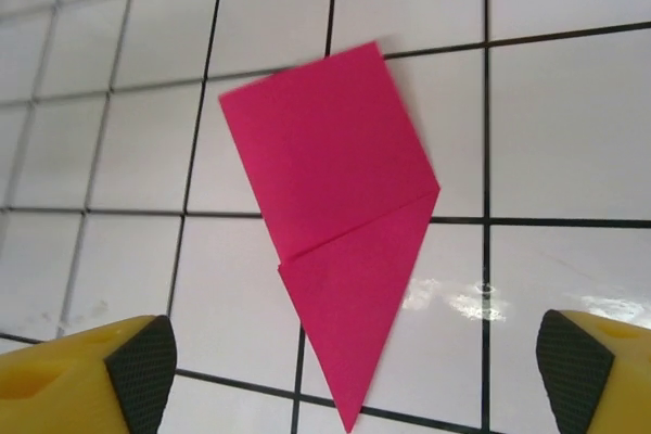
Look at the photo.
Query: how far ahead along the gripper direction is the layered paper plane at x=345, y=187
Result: The layered paper plane at x=345, y=187: 14.2 centimetres.
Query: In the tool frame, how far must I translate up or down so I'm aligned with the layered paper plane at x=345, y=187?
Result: It's 3.8 centimetres down in the gripper's frame.
